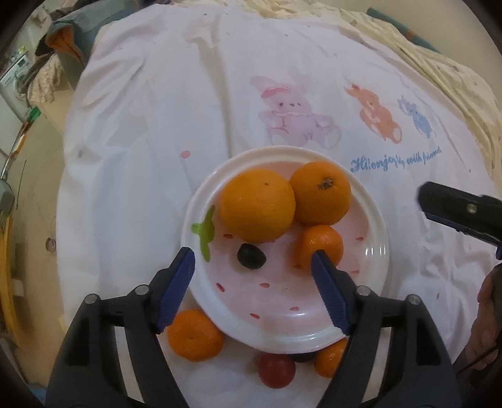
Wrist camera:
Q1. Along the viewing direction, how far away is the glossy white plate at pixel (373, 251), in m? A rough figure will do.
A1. 0.17 metres

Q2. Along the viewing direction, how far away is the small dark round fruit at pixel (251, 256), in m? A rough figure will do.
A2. 0.16 metres

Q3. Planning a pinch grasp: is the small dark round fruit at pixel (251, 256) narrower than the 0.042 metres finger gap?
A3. yes

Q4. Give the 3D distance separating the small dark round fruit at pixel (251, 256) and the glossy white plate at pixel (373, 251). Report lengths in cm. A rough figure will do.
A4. 13 centimetres

